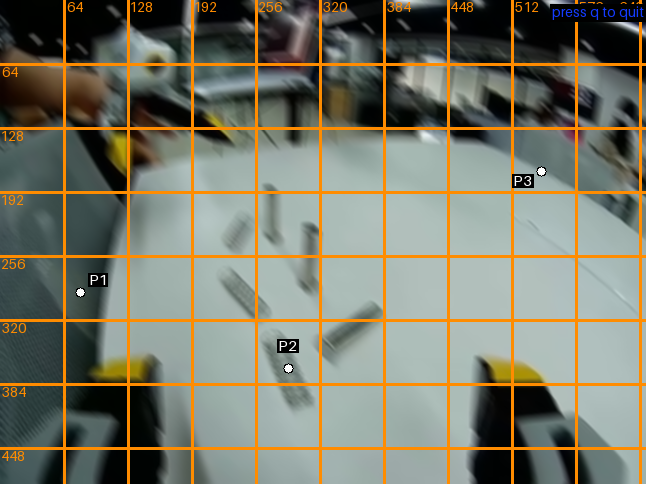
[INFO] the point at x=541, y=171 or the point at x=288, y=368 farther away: the point at x=541, y=171
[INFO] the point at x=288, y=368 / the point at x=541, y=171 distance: 112 centimetres
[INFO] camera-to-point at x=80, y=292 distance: 20 centimetres
